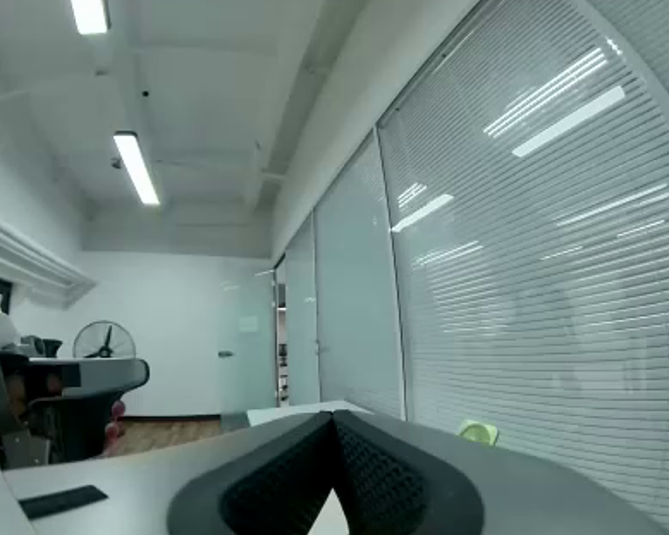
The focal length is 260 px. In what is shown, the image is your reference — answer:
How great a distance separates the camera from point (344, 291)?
1653 millimetres

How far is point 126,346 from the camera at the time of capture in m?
2.647

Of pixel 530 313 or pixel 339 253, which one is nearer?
pixel 530 313

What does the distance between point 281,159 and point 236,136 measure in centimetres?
65.1

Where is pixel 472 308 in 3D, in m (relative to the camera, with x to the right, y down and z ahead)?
(0.448, 0.133, 0.777)

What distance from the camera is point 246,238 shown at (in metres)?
4.078

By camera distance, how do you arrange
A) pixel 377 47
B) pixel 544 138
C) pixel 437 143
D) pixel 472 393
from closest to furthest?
pixel 544 138, pixel 472 393, pixel 437 143, pixel 377 47

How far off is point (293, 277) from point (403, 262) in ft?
6.323

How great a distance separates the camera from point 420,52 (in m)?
0.992

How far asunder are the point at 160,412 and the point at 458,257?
13.267 feet

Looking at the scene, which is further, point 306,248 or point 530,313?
point 306,248

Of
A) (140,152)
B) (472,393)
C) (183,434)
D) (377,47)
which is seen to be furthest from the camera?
(183,434)

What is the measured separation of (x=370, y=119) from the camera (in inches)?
55.22

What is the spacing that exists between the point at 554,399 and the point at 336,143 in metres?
1.961

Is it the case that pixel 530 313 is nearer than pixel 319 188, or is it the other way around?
pixel 530 313

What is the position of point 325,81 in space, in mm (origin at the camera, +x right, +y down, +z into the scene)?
(-90, -1738, 2151)

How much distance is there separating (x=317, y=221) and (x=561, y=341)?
1.982 meters

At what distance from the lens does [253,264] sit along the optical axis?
4013 mm

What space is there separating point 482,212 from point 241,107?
2.563 metres

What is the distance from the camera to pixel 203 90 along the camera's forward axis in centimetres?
205.5

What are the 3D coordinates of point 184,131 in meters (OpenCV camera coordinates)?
(-1.658, -1.514, 2.499)

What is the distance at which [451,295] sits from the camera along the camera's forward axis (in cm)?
86.5

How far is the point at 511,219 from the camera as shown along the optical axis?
0.657m
